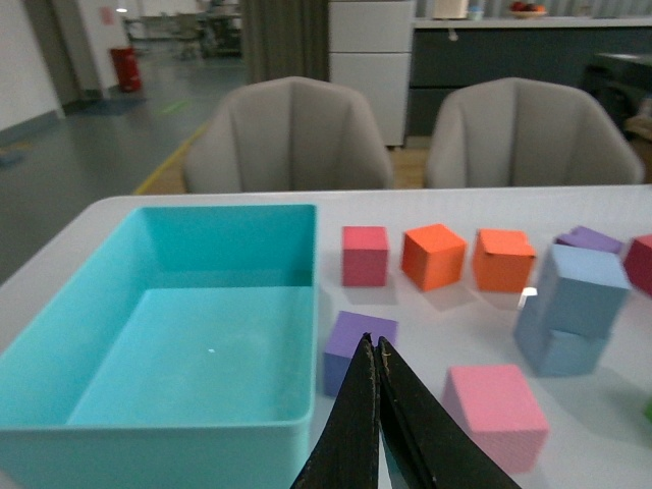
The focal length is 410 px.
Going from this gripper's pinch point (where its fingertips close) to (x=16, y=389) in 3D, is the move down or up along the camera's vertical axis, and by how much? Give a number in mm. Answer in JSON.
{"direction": "down", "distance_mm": 85}

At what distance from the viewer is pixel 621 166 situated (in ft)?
2.879

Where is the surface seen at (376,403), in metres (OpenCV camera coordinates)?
(0.009, 0.028, 0.075)

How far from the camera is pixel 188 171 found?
2.962ft

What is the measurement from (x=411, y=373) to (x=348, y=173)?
883 mm

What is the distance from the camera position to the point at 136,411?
376 millimetres

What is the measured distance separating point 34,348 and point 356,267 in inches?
13.35

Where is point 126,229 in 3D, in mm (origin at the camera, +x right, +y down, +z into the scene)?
(-238, -25, 484)

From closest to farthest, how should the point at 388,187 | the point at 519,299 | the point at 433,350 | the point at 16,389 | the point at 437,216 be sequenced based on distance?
1. the point at 16,389
2. the point at 433,350
3. the point at 519,299
4. the point at 437,216
5. the point at 388,187

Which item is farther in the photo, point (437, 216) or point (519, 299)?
point (437, 216)

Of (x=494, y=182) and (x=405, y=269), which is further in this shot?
(x=494, y=182)

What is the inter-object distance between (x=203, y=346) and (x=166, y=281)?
13.9 cm

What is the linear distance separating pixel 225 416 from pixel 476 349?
0.882 ft

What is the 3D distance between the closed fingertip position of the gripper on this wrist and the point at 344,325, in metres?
0.285

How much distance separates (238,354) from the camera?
0.434 meters

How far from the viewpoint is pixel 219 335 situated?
45.8cm

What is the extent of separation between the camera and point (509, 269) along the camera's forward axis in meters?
0.500

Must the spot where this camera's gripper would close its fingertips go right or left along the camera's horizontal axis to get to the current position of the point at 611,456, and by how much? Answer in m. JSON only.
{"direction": "right", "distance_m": 0.230}

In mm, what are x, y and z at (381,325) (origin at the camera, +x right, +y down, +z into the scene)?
(53, 70, 383)

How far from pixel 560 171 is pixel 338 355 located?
2.898 feet

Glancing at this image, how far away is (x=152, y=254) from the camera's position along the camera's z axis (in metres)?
0.536

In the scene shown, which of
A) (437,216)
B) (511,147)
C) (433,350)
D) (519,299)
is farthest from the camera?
(511,147)

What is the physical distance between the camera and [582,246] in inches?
19.76

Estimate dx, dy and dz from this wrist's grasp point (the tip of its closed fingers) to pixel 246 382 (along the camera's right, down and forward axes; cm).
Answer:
(-8.8, 11.0, 30.1)

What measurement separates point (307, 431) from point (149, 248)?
364mm

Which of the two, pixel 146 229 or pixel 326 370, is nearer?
pixel 326 370

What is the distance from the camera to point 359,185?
3.046 feet
